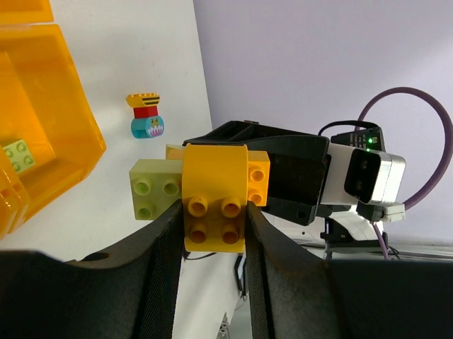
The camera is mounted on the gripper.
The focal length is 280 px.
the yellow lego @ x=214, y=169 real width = 0.031 m
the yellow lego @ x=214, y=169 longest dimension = 0.054 m
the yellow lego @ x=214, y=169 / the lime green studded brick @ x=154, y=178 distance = 0.033 m
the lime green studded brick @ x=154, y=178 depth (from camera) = 0.141 m
